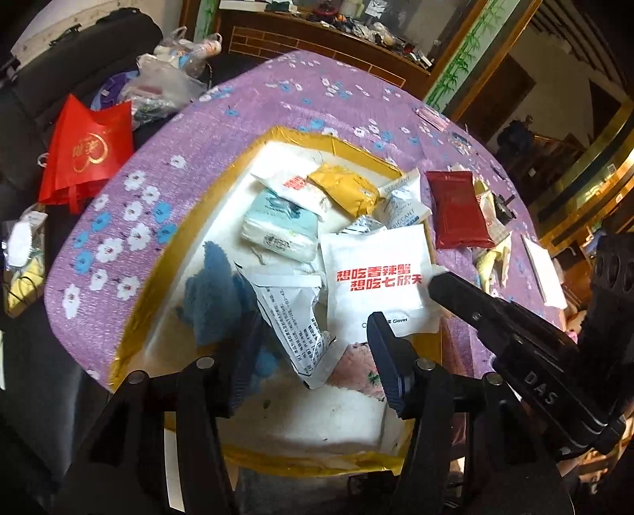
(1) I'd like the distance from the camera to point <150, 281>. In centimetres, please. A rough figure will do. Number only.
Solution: 11
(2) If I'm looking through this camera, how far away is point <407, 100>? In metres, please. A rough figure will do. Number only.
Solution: 0.57
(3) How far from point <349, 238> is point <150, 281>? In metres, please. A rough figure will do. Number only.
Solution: 0.13
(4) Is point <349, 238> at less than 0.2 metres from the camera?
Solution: yes
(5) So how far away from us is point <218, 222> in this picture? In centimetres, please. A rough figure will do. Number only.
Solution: 19
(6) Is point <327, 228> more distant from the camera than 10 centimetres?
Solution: yes
